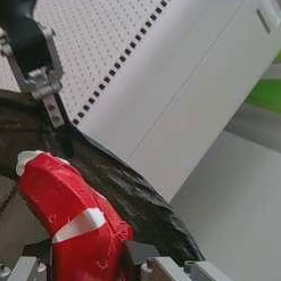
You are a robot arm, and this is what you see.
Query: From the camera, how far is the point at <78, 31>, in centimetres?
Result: 83.2 cm.
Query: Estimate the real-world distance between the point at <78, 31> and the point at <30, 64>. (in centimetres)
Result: 53.1 cm.
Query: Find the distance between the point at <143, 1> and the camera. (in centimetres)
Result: 75.7 cm.
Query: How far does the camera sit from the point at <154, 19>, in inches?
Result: 28.6 in.
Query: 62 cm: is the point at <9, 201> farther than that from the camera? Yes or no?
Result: No.
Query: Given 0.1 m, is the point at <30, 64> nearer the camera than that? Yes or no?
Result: No.
